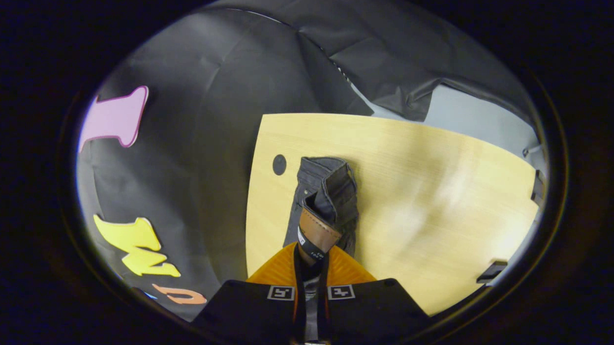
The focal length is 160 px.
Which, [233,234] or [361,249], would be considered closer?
[361,249]

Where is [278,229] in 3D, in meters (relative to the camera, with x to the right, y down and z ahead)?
(-0.080, 0.178, 0.403)

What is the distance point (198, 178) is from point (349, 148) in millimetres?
378

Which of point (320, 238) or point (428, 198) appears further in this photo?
point (428, 198)

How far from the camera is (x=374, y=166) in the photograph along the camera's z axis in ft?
0.798

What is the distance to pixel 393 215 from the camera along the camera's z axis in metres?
0.216

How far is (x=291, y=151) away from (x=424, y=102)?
3.337 feet

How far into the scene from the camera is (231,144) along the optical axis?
1.331ft

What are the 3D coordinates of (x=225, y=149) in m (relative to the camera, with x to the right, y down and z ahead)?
(-0.227, -0.075, 0.390)

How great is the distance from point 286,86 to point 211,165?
353 millimetres

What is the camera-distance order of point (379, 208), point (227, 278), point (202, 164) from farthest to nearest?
point (227, 278), point (202, 164), point (379, 208)

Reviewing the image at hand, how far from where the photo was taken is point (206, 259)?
0.385 meters

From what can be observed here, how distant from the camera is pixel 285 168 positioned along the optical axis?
1.275ft

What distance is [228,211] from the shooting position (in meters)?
0.442

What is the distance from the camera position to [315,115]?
33.2 centimetres

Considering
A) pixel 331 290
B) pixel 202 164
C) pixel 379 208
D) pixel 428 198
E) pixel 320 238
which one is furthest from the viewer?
pixel 202 164

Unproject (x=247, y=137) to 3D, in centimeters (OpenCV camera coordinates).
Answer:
(-18.2, -12.2, 44.9)

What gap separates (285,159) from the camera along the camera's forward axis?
0.389 meters

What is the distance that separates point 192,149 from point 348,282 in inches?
16.56

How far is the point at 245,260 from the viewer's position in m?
0.530

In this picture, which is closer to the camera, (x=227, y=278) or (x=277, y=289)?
(x=277, y=289)

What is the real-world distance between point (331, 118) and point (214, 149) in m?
0.308

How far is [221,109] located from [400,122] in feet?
1.341
